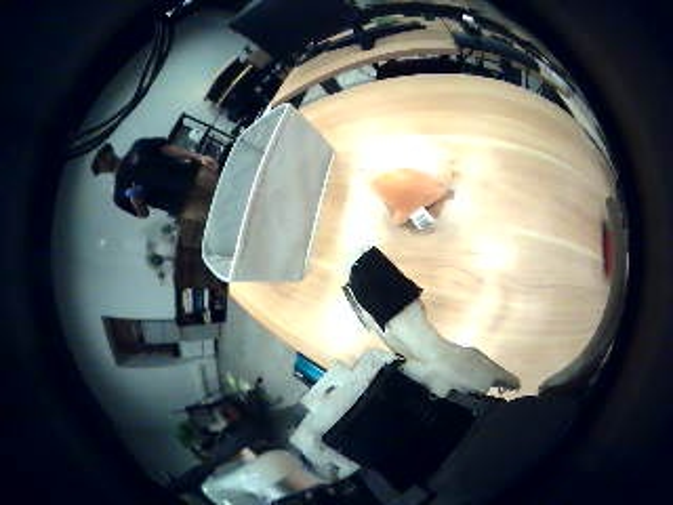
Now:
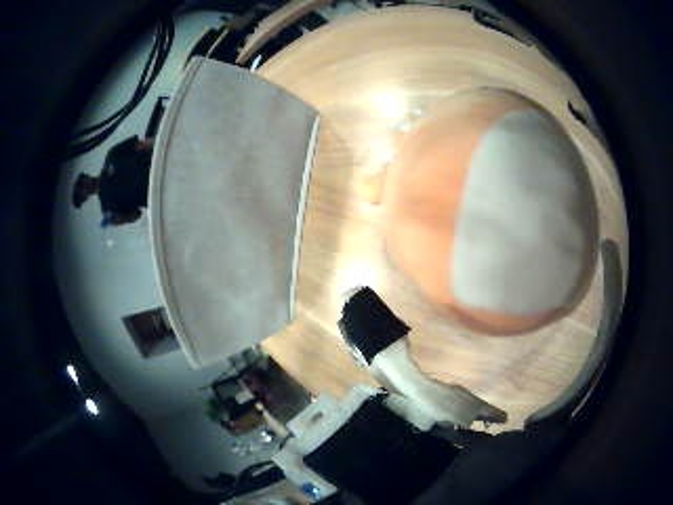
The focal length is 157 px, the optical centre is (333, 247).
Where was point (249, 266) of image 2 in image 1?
[294, 214]
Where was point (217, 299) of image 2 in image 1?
[273, 225]
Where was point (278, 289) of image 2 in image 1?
[303, 241]
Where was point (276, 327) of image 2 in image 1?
[295, 273]
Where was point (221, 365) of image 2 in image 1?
[197, 394]
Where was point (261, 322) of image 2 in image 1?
[288, 262]
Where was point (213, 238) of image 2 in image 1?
[284, 190]
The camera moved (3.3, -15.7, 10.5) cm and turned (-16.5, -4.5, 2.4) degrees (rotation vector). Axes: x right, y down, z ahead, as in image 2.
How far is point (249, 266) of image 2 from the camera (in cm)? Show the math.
In image 1: (294, 214)
Lens distortion: too large to triangulate
Estimated depth ~ 15.4 cm
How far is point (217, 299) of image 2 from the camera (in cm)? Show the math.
In image 1: (273, 225)
Lens distortion: too large to triangulate
Estimated depth ~ 13.1 cm
